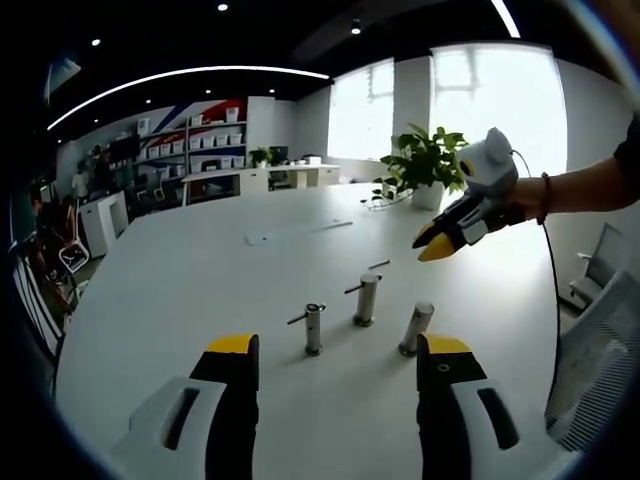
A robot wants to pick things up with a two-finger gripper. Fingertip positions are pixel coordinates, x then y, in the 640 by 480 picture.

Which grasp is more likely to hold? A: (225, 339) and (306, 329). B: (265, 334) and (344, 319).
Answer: B

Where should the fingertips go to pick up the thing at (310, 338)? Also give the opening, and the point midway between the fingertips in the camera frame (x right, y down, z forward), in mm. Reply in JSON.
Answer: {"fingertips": [[280, 337], [335, 331]], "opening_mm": 53, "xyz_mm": [-23, 87, 187]}

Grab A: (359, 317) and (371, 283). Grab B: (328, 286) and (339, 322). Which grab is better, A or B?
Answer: A

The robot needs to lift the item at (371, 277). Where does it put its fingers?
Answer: [[330, 306], [392, 292]]

